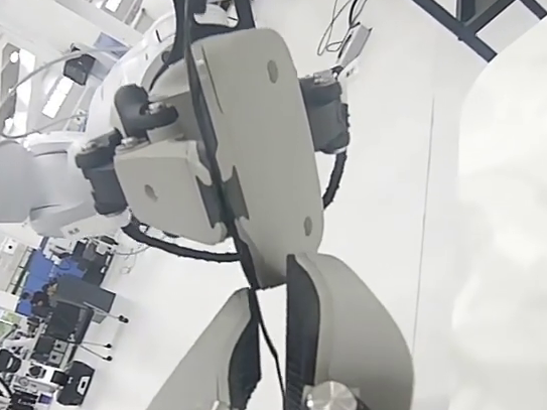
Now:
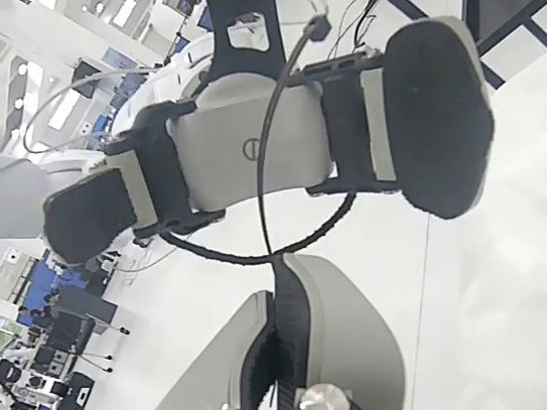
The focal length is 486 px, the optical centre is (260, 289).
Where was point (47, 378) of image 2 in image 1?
[48, 367]
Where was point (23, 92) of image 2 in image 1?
[16, 80]
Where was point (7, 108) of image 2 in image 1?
[0, 97]
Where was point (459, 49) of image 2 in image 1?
moved
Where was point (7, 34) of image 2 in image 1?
out of view
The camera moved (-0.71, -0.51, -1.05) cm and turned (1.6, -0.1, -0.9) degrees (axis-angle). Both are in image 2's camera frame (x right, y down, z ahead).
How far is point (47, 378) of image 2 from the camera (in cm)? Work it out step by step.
Match in image 1: (48, 367)
Lens distortion: too large to triangulate
Estimated depth ≈ 437.3 cm
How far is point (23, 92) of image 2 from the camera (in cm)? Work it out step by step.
Match in image 1: (16, 80)
Lens distortion: too large to triangulate
Estimated depth ≈ 478.7 cm
